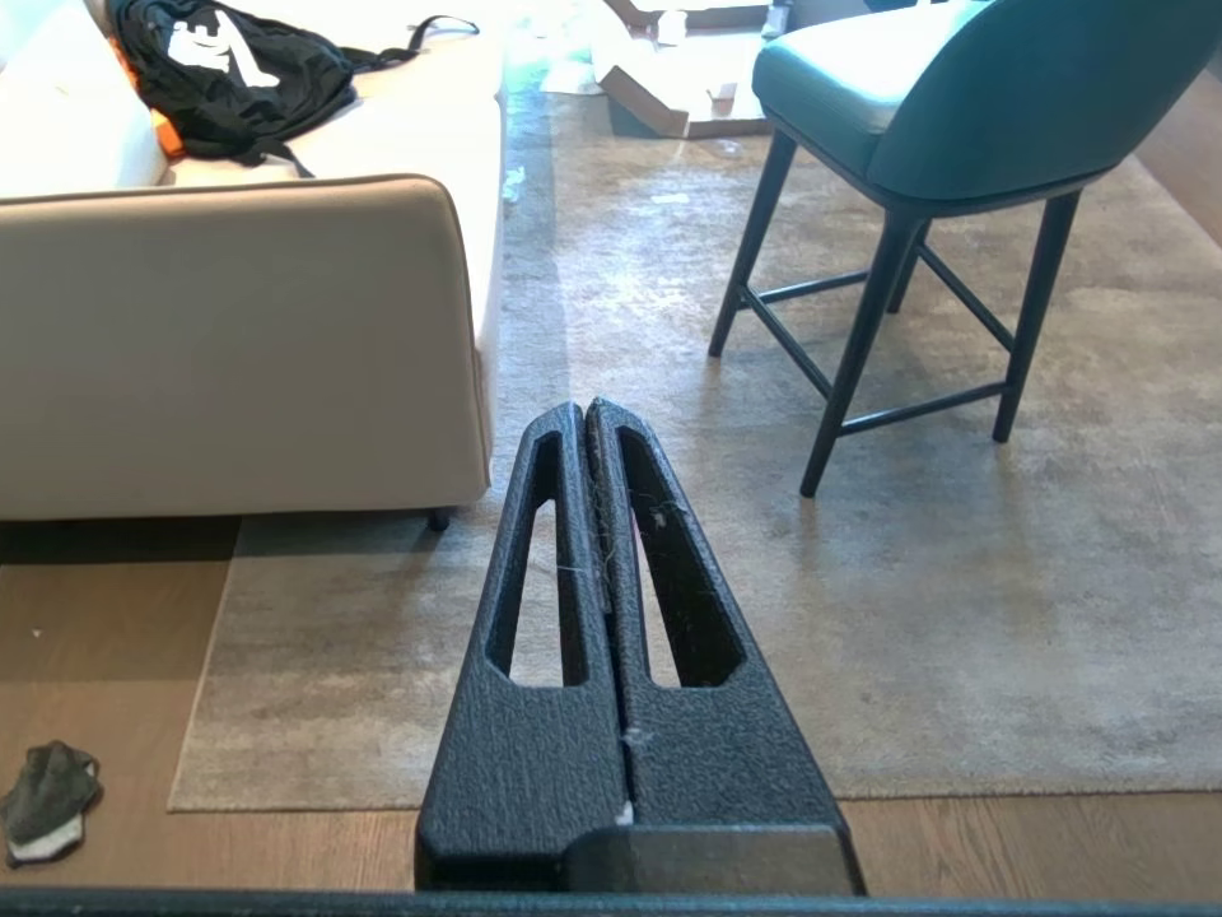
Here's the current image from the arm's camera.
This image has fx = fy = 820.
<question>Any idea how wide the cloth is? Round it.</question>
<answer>11 centimetres</answer>
